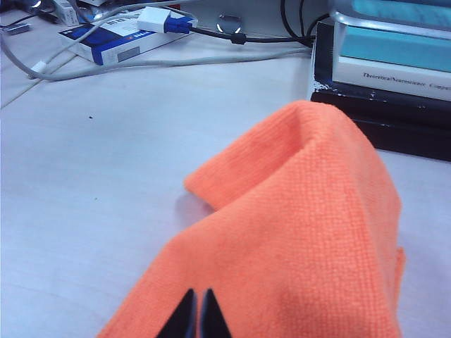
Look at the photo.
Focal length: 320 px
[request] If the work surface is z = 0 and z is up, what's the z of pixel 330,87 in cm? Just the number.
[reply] 4.9
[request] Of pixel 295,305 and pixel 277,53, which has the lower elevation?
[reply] pixel 277,53
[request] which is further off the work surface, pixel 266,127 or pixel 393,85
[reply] pixel 266,127
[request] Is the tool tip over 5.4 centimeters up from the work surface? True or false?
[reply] true
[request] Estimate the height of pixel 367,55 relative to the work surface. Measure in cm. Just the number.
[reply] 7.6
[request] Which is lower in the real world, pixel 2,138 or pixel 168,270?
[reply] pixel 2,138
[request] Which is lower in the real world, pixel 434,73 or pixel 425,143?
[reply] pixel 425,143
